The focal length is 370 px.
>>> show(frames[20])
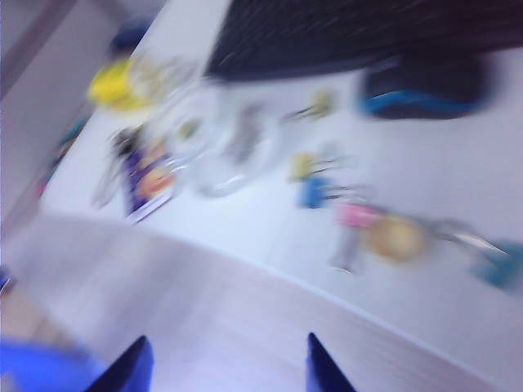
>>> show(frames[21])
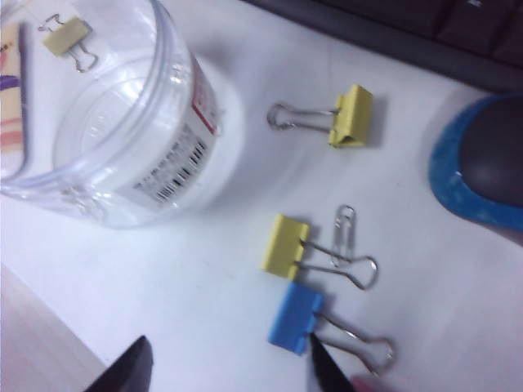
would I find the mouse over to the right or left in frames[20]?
right
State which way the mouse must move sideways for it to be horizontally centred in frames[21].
left
